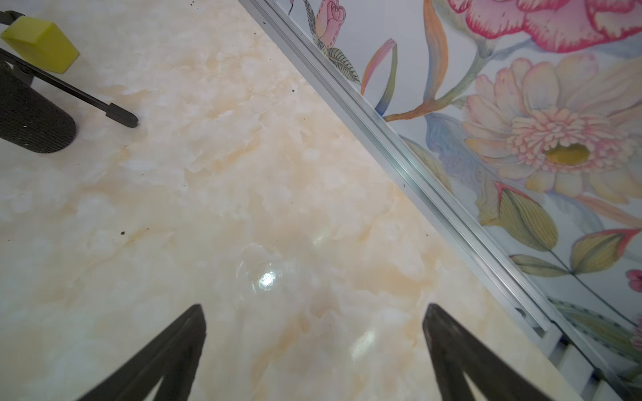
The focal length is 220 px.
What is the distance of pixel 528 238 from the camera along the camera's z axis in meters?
0.226

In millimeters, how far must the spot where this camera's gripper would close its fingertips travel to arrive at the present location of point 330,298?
82

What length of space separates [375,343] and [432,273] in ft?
0.234

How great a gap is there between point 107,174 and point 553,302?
424mm

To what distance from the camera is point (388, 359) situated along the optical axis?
0.160 metres

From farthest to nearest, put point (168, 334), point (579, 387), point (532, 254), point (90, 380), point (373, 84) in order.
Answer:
point (373, 84) > point (532, 254) > point (579, 387) > point (90, 380) > point (168, 334)

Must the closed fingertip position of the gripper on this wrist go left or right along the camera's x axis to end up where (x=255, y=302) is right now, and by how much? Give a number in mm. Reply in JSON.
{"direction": "left", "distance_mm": 43}

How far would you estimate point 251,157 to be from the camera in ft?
0.693

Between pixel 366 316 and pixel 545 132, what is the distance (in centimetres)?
19.6

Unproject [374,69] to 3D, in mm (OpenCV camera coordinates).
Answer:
(76, -143, 281)

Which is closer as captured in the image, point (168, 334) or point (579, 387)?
point (168, 334)

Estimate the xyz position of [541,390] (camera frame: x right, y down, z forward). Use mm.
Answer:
(165, 134, 163)

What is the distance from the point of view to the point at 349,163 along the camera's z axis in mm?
221

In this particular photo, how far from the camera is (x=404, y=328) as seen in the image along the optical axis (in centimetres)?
16.9

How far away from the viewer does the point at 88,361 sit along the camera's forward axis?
14.2cm

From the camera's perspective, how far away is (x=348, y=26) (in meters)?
0.280

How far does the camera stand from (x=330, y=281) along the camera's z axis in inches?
6.96

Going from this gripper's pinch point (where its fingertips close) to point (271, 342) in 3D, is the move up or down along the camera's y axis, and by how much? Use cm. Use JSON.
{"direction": "down", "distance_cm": 4.7}

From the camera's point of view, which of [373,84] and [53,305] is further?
[373,84]

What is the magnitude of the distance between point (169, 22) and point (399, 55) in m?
0.272

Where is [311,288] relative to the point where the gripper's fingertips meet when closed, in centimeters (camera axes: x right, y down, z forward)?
(-0.3, 1.8, 7.8)

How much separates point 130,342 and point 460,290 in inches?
9.64

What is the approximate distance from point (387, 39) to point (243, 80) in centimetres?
16.4

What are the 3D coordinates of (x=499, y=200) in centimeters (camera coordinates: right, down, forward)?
(19.2, 0.8, 23.1)

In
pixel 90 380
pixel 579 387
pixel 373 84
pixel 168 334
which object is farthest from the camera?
pixel 373 84

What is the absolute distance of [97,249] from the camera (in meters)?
0.167
